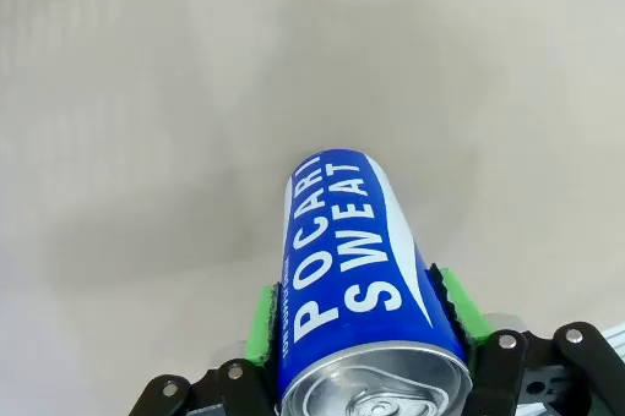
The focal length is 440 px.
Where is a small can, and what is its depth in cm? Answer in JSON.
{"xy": [373, 372], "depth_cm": 10.0}
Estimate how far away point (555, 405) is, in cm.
9.8
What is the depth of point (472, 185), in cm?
22.7
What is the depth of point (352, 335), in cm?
10.0
